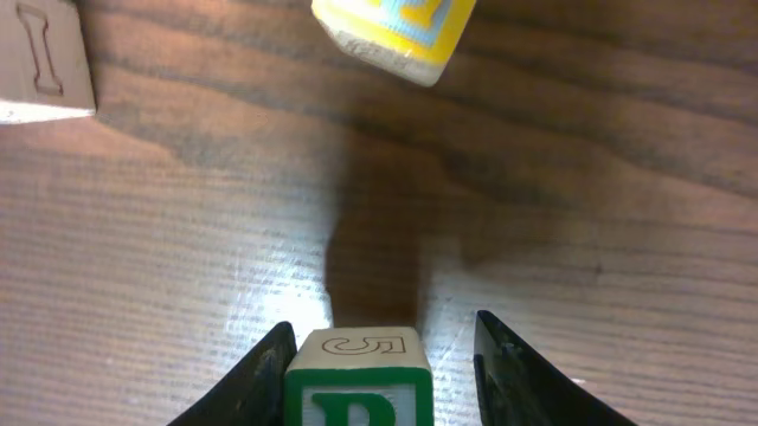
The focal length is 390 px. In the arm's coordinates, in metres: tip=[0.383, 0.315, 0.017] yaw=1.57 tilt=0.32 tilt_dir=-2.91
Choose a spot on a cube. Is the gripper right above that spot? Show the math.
Cube: pixel (359, 372)
Going straight down, the gripper lands at: (374, 352)
Offset right in the image ≈ -0.001 m
Offset up in the image ≈ 0.008 m (as if seen from straight overhead; perspective puts the point's pixel below the landing spot)
Image right, in the arm's axes = (cos(yaw), sin(yaw)) = (cos(1.57), sin(1.57)) = (0.001, 1.000)
Image up, in the arm's axes = (-sin(yaw), cos(yaw)) = (-1.000, 0.001)
Move = offset right * image right + offset up * image up = -0.001 * (0.001, 1.000) + 0.008 * (-1.000, 0.001) = (-0.008, -0.001) m
Target = tip + move = (0.383, 0.315) + (-0.008, -0.001) = (0.375, 0.314) m
Distance to move = sqrt((-0.008)^2 + (-0.001)^2) = 0.008 m
Lined up (within 0.02 m)? 0.008 < 0.02, so yes
